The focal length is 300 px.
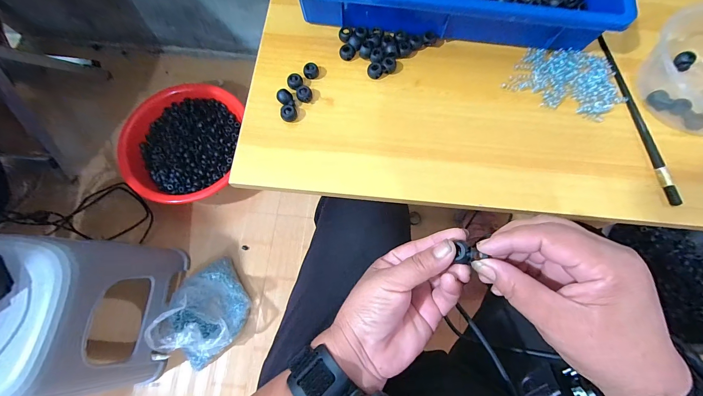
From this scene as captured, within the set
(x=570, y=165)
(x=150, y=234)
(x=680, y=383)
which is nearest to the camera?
(x=680, y=383)

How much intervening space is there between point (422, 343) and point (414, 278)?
56 millimetres

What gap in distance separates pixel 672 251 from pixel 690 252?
3.6cm

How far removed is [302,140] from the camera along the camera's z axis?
1.075ft

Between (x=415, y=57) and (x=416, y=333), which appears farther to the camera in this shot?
(x=415, y=57)

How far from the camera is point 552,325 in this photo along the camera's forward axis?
0.17 meters

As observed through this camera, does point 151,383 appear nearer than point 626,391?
No

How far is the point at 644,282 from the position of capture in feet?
0.52

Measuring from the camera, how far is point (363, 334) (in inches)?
8.56

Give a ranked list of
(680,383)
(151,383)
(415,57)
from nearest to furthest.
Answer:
(680,383) → (415,57) → (151,383)

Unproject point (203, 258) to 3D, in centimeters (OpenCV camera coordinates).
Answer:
(-38.5, 15.7, 76.9)

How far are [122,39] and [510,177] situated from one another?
1128 mm

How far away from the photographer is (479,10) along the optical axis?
30.2cm

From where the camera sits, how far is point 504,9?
0.30 meters

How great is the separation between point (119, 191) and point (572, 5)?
3.505 ft

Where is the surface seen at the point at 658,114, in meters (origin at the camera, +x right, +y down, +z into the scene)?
(0.338, -0.092, 0.326)

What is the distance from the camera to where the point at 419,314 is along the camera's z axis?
241 millimetres

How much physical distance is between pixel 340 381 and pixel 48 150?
3.331 feet

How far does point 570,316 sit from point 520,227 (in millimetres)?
56

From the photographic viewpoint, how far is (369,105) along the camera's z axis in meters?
0.34

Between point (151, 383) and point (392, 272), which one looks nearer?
point (392, 272)

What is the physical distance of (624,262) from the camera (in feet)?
0.53

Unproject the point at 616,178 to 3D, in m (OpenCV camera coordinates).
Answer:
(0.277, -0.020, 0.309)
